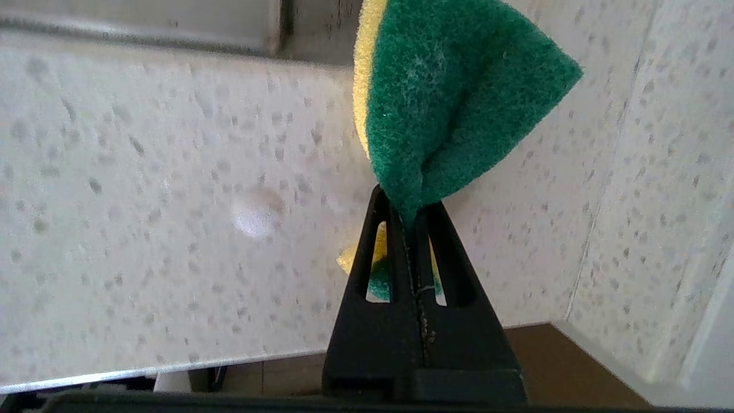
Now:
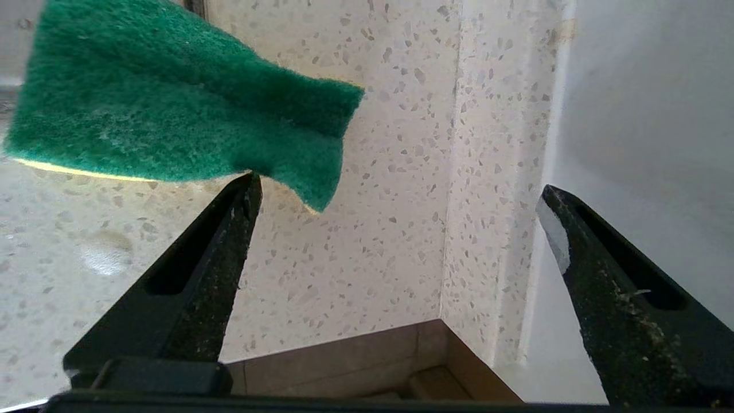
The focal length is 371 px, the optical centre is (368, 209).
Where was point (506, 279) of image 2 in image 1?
[692, 285]
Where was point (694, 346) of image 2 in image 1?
on the gripper
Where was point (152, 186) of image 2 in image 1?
[316, 140]
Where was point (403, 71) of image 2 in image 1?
[591, 40]
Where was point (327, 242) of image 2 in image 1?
[477, 224]
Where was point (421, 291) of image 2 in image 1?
[554, 288]
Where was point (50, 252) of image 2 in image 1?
[203, 204]
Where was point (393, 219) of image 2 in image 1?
[545, 206]
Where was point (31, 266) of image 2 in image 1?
[181, 218]
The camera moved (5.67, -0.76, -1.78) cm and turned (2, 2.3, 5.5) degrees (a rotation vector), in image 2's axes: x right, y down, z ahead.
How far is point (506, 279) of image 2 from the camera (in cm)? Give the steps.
In image 1: (692, 285)
Lens distortion: small
Without the rotation = (692, 285) rotated by (-2, -2.3, -5.5) degrees = (675, 266)
Parallax in x = 675 - 506 = 169 px
Pixels from centre = 675 - 368 = 307 px
Depth = (focal length * move right - pixels from centre * move ahead) / parallax = (371 * 5.67 - 307 * (-1.78)) / 169 = (2103.57 - (-546.46)) / 169 = 2650.03 / 169 = 15.7 cm
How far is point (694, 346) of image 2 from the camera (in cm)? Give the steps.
In image 1: it moves with the camera, so can't triangulate
Depth by eye ≈ 7.0 cm
